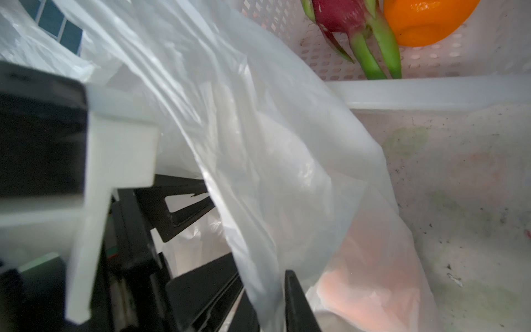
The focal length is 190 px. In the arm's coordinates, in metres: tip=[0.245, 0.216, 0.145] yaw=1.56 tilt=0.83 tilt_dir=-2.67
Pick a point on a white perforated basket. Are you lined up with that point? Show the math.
White perforated basket: at (487, 47)
Spot straight below the gripper: (323, 248)
Offset right in the picture ≈ 0.166 m
Offset up in the picture ≈ 0.175 m
Picture right, in the arm's axes = (cos(yaw), sin(yaw)) = (cos(1.56), sin(1.56)) = (0.011, 1.000)
Picture up, in the arm's axes = (-sin(yaw), cos(yaw)) = (-1.000, 0.011)
Move = offset right × picture right + offset up × picture up = 0.166 × (0.011, 1.000) + 0.175 × (-1.000, 0.011) = (-0.173, 0.168) m
New position = tip + move = (0.245, 0.216) + (-0.173, 0.168) = (0.072, 0.384) m
Length of the move = √((-0.173)² + 0.168²) = 0.241 m
Lined up (within 0.02 m)? 0.241 ≥ 0.02, so no
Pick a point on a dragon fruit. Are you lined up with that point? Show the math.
Dragon fruit: at (354, 17)
Spot straight below the gripper: (323, 248)
Offset right in the picture ≈ 0.060 m
Offset up in the picture ≈ 0.217 m
Picture right, in the arm's axes = (cos(yaw), sin(yaw)) = (cos(1.56), sin(1.56)) = (0.011, 1.000)
Picture up, in the arm's axes = (-sin(yaw), cos(yaw)) = (-1.000, 0.011)
Move = offset right × picture right + offset up × picture up = 0.060 × (0.011, 1.000) + 0.217 × (-1.000, 0.011) = (-0.216, 0.062) m
New position = tip + move = (0.245, 0.216) + (-0.216, 0.062) = (0.029, 0.278) m
Length of the move = √((-0.216)² + 0.062²) = 0.225 m
Lined up (within 0.02 m)? 0.225 ≥ 0.02, so no
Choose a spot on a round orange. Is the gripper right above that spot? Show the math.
Round orange: at (423, 21)
Spot straight below the gripper: (323, 248)
Offset right in the picture ≈ 0.113 m
Offset up in the picture ≈ 0.192 m
Picture right, in the arm's axes = (cos(yaw), sin(yaw)) = (cos(1.56), sin(1.56)) = (0.011, 1.000)
Picture up, in the arm's axes = (-sin(yaw), cos(yaw)) = (-1.000, 0.011)
Move = offset right × picture right + offset up × picture up = 0.113 × (0.011, 1.000) + 0.192 × (-1.000, 0.011) = (-0.191, 0.115) m
New position = tip + move = (0.245, 0.216) + (-0.191, 0.115) = (0.054, 0.331) m
Length of the move = √((-0.191)² + 0.115²) = 0.223 m
Lined up (within 0.02 m)? 0.223 ≥ 0.02, so no
